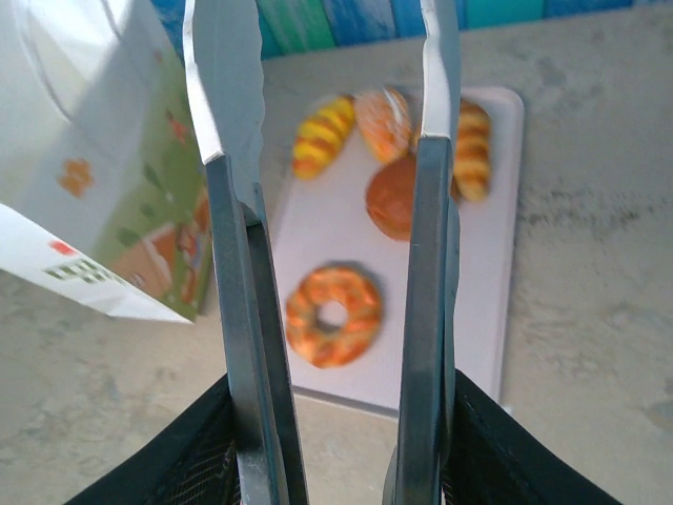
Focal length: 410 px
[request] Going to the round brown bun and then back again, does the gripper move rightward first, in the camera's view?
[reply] Yes
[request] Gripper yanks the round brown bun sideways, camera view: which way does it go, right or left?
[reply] Left
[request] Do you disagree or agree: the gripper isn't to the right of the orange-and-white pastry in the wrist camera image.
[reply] Agree
